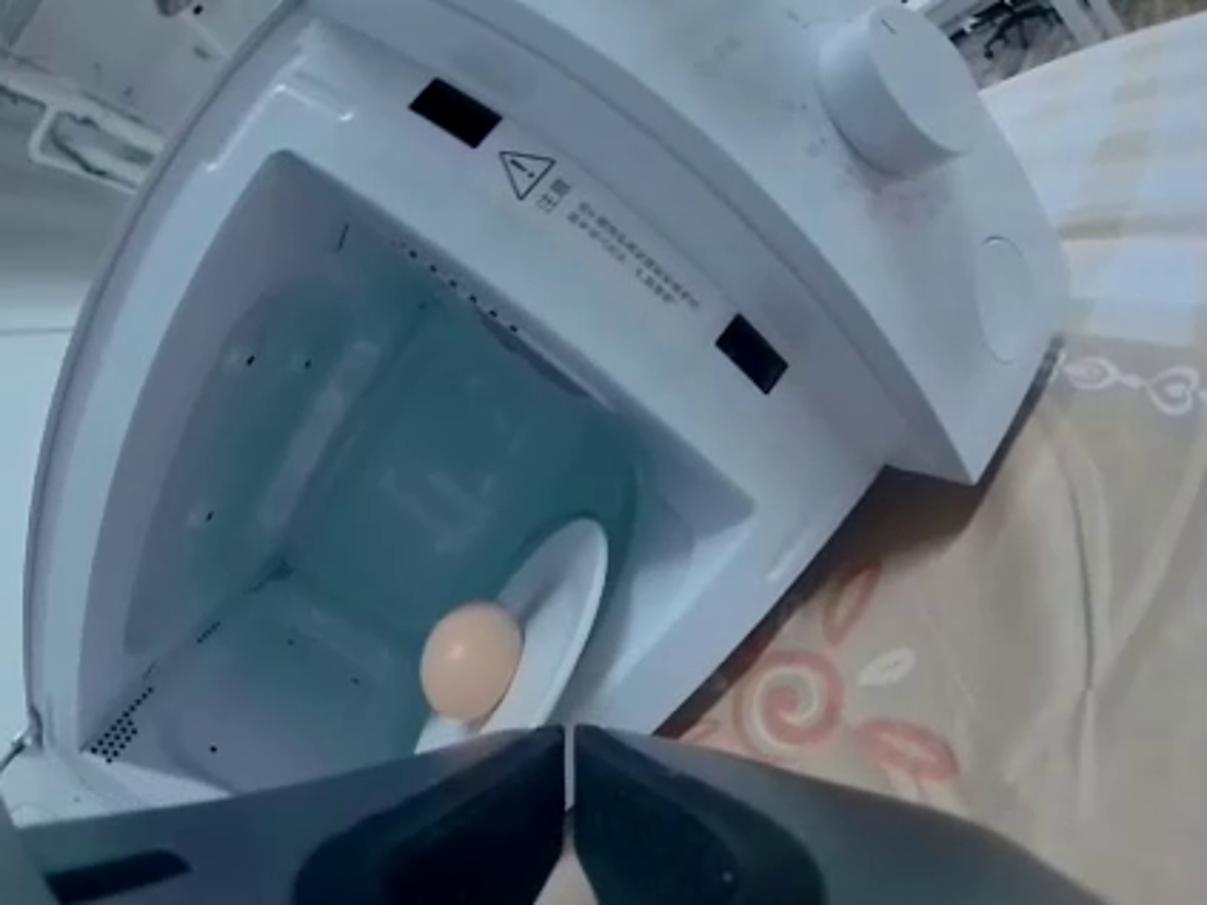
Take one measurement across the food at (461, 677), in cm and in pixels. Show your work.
Real size ~ 5.4 cm
Endpoints: (443, 719), (494, 604)
Size in the image = sqrt((494 - 443)**2 + (719 - 604)**2) = 126 px
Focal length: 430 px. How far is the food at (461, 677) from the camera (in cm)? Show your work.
Depth = focal length * real size / size in the image = 430 * 5.4 / 126 = 18.4 cm
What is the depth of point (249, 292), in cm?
11.9
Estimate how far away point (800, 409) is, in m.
0.119
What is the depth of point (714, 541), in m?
0.143
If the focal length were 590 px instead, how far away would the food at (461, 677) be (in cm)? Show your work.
Depth = focal length * real size / size in the image = 590 * 5.4 / 126 = 25.3 cm
